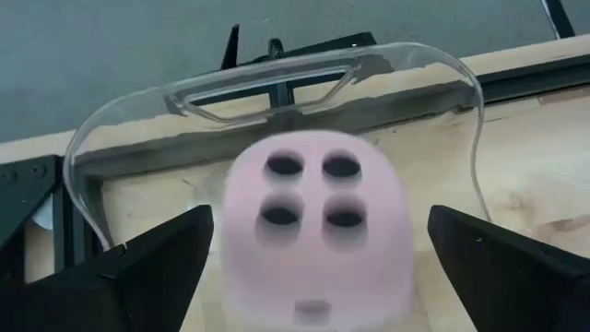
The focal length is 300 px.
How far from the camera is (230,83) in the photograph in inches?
5.24

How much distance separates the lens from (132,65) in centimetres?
100.3

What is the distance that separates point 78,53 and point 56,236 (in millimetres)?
1139

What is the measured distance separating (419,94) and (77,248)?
25.9cm

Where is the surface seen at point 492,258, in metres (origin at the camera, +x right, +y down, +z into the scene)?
(0.051, 0.023, 0.077)

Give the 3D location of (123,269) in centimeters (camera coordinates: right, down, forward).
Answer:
(-3.6, 2.1, 6.1)

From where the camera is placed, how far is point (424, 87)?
22.1 centimetres

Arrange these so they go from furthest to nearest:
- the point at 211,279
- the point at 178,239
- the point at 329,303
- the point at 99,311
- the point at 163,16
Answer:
the point at 163,16 > the point at 211,279 > the point at 329,303 > the point at 178,239 > the point at 99,311

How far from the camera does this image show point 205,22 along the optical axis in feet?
3.219

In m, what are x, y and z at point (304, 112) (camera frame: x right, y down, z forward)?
(0.005, -0.040, 0.209)

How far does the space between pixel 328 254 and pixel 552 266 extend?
0.255 feet

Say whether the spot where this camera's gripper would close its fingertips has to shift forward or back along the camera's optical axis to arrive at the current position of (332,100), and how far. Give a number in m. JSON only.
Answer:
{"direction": "forward", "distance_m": 0.107}

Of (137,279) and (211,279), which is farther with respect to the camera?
(211,279)

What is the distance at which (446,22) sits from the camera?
2.725 ft

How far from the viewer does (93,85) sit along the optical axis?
3.288 ft

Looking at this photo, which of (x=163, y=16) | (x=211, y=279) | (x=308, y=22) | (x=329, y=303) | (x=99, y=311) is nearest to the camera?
(x=99, y=311)

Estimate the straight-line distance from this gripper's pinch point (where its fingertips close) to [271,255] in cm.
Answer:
3.2

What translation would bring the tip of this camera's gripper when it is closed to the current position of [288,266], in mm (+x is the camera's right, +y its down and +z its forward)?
(-14, 22, 15)

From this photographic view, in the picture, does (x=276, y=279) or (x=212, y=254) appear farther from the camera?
(x=212, y=254)

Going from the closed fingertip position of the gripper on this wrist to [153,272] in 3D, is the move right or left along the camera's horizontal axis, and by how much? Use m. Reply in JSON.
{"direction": "left", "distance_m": 0.044}

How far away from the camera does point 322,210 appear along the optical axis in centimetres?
13.4

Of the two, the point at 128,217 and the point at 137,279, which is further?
the point at 128,217

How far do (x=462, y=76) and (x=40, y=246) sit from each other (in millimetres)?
328

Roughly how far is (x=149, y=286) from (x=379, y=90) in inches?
7.79

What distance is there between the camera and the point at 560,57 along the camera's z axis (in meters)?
0.238

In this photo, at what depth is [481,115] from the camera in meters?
0.232

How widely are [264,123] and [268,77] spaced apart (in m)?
0.078
